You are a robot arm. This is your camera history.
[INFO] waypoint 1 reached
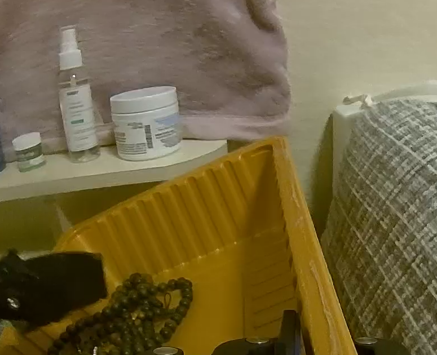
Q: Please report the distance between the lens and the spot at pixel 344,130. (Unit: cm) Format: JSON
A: {"estimate_cm": 42}
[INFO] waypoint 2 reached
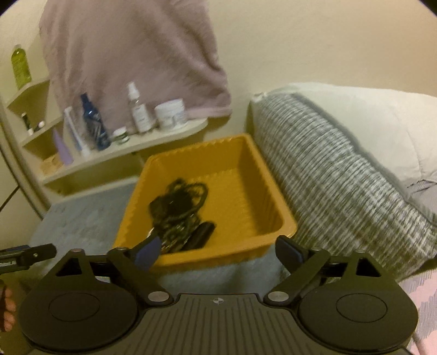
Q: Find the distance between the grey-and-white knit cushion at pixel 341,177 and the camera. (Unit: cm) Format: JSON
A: {"estimate_cm": 20}
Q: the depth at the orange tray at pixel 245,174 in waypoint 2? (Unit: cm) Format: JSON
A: {"estimate_cm": 36}
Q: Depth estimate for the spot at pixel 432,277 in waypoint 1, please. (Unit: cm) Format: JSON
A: {"estimate_cm": 19}
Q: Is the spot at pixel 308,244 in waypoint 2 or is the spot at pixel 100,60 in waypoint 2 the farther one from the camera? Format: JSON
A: {"estimate": "spot at pixel 100,60 in waypoint 2"}
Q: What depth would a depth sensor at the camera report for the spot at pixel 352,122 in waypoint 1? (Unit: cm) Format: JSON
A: {"estimate_cm": 40}
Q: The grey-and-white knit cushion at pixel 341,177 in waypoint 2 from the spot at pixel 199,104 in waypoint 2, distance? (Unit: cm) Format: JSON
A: {"estimate_cm": 35}
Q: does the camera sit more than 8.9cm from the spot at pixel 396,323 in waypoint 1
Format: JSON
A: {"estimate": true}
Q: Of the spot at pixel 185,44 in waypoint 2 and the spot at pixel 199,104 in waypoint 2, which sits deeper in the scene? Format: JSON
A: {"estimate": "spot at pixel 199,104 in waypoint 2"}
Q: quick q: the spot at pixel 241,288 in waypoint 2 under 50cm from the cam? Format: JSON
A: {"estimate": true}
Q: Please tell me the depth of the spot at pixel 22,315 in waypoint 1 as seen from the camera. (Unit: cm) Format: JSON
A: {"estimate_cm": 19}
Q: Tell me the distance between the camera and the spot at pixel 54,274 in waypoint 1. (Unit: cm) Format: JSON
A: {"estimate_cm": 20}
